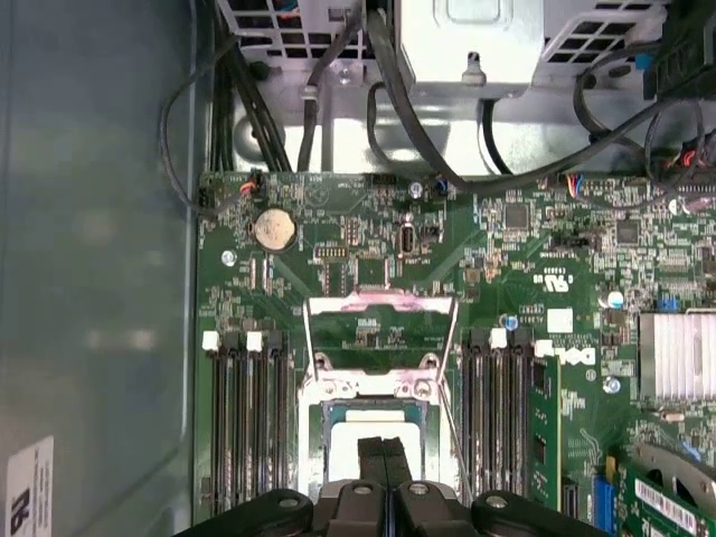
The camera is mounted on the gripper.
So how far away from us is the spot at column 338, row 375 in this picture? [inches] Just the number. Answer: 8.6
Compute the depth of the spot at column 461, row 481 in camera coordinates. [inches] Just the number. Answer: 8.7
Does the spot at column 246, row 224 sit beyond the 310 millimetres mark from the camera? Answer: Nope
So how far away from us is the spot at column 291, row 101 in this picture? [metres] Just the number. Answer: 0.247
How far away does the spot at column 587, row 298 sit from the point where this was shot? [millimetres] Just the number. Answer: 226
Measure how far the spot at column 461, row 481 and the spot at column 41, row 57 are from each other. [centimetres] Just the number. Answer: 23.5
